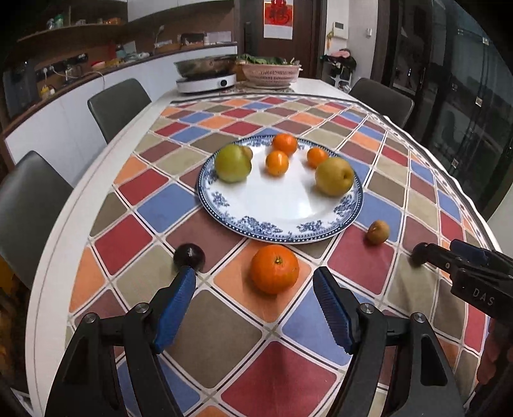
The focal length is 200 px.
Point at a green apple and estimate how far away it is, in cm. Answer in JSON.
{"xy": [232, 163], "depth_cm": 22.6}
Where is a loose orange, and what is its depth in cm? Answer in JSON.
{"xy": [274, 268], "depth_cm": 14.5}
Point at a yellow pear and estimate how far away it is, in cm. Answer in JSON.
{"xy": [334, 176], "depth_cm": 20.9}
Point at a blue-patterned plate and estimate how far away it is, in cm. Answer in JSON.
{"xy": [279, 236], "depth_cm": 18.7}
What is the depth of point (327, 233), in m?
0.186
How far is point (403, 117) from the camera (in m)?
0.499
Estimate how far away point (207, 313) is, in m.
0.149
